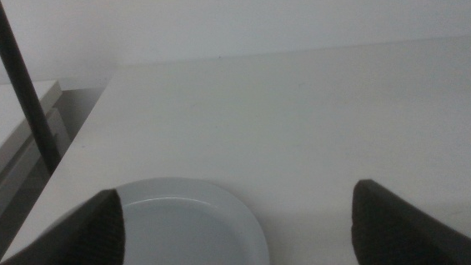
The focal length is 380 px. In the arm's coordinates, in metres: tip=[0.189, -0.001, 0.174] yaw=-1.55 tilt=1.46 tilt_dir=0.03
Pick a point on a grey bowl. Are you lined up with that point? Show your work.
Grey bowl: at (187, 227)
Going straight down, the gripper lands: below the image
Offset right in the image: about -0.053 m
Offset up in the image: about 0.142 m
Image right, in the arm's axes = (cos(yaw), sin(yaw)) = (cos(-1.55), sin(-1.55)) = (0.021, -1.000)
Image up, in the arm's axes = (-sin(yaw), cos(yaw)) = (1.000, 0.021)
Move = offset right * image right + offset up * image up = -0.053 * (0.021, -1.000) + 0.142 * (1.000, 0.021) = (0.141, 0.056) m
New position = tip + move = (0.189, -0.001) + (0.141, 0.056) = (0.330, 0.055) m
Distance to move = sqrt(0.141^2 + 0.056^2) = 0.152 m
Lined up (within 0.02 m)? 0.152 >= 0.02, so no
